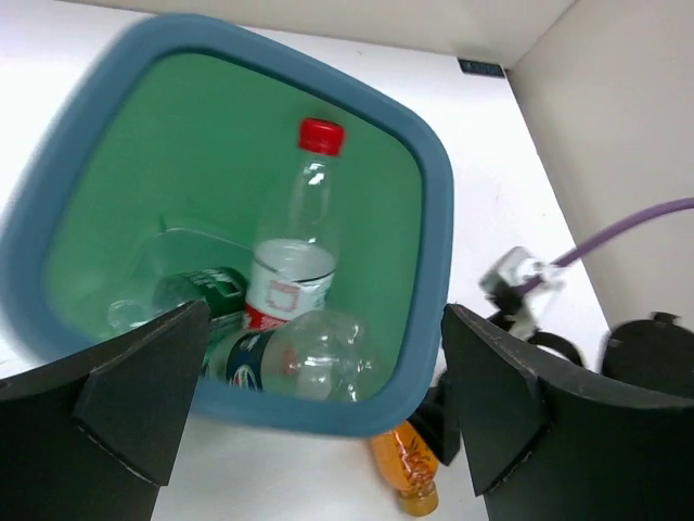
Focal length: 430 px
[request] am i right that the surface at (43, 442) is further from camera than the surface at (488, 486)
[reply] No
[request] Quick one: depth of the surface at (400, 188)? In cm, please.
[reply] 29.2
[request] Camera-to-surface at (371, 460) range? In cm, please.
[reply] 45.9
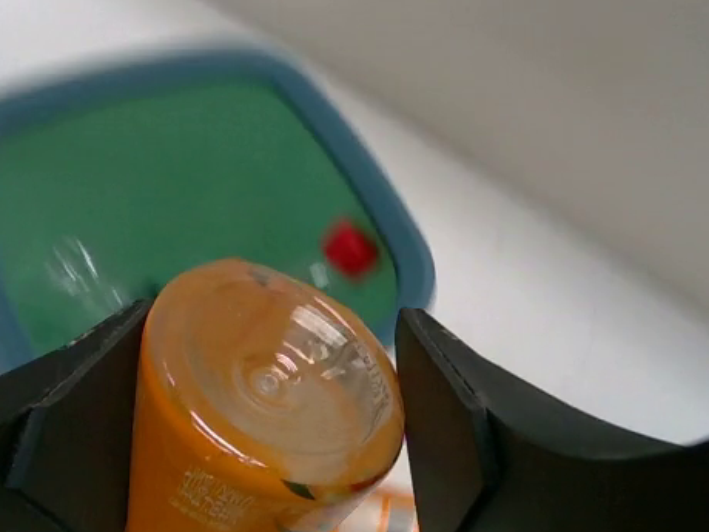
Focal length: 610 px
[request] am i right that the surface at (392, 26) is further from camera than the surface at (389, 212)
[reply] Yes
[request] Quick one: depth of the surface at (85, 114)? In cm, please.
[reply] 31.6
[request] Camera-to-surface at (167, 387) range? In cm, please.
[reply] 9.0
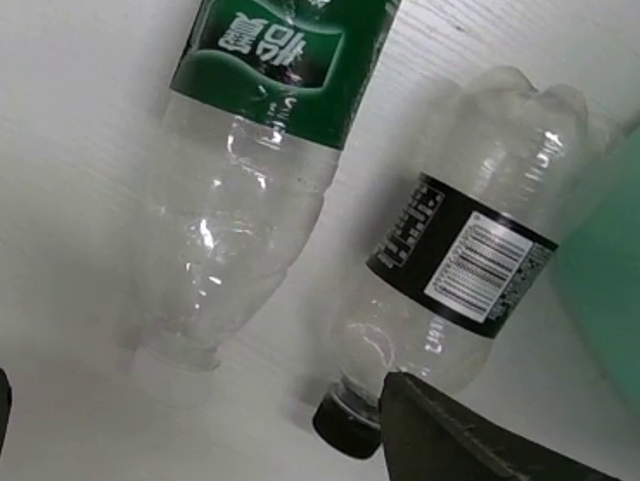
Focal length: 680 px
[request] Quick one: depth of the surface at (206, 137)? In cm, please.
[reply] 23.7
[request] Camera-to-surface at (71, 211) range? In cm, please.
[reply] 26.9
